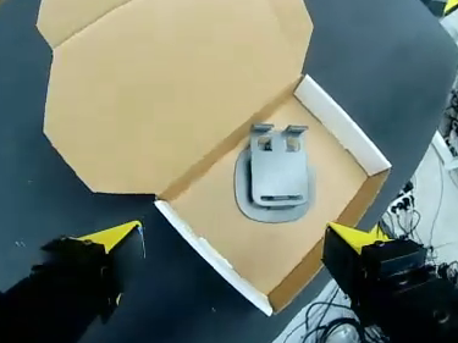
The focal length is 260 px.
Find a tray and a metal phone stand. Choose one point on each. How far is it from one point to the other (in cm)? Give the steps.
Tray: pixel (331, 110), depth ≈ 26.0 cm
Metal phone stand: pixel (279, 180), depth ≈ 23.7 cm
Difference across the image ≈ 9.2 cm
Depth difference = 26.0 - 23.7 = 2.3 cm
Total distance = √(difference across the image² + depth difference²) = √(9.2² + 2.3²) = 9.5 cm
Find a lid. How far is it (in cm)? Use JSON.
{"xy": [174, 56], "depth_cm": 18.5}
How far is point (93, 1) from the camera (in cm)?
14.0
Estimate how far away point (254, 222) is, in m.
0.241
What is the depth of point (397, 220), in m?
1.047
